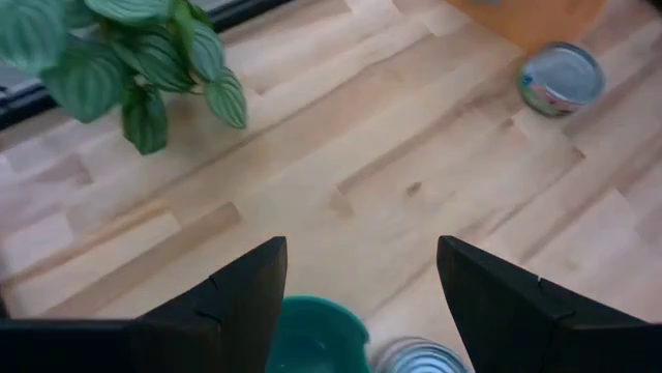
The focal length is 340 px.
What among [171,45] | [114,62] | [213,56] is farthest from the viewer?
[213,56]

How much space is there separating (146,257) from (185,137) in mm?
124

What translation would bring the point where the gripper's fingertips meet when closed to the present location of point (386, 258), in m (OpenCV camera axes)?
(0.041, 0.048, 0.220)

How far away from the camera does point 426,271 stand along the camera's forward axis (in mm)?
329

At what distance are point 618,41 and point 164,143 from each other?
58.6 centimetres

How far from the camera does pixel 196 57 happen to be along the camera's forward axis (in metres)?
0.283

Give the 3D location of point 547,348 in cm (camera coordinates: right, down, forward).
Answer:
(3.9, 2.9, 6.1)

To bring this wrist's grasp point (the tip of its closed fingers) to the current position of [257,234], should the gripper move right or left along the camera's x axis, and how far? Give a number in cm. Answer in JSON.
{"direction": "left", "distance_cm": 8.4}

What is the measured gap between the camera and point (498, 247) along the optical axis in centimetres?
34.6

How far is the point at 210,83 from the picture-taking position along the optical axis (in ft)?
0.945

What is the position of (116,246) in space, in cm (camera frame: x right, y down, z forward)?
(-20.0, 5.2, 30.6)

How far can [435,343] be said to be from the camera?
28.9cm

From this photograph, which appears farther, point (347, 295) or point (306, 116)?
point (306, 116)

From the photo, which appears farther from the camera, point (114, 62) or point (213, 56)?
point (213, 56)

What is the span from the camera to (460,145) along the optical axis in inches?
14.90

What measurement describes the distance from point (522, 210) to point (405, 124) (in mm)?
158

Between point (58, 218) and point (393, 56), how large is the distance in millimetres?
392

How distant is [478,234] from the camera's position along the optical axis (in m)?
0.347

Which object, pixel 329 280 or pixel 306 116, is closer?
pixel 329 280

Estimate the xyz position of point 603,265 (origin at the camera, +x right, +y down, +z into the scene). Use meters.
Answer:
(0.286, 0.080, 0.351)

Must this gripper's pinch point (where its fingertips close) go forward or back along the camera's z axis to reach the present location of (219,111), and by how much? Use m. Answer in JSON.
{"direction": "forward", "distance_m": 0.182}

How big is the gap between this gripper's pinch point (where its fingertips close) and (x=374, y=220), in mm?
233

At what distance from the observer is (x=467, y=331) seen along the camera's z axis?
0.088 m

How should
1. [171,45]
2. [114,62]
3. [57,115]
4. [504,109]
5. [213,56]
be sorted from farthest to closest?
[504,109]
[57,115]
[213,56]
[171,45]
[114,62]

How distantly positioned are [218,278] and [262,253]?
0.058 ft

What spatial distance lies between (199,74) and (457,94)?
0.288 m

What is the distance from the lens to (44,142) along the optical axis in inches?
12.91
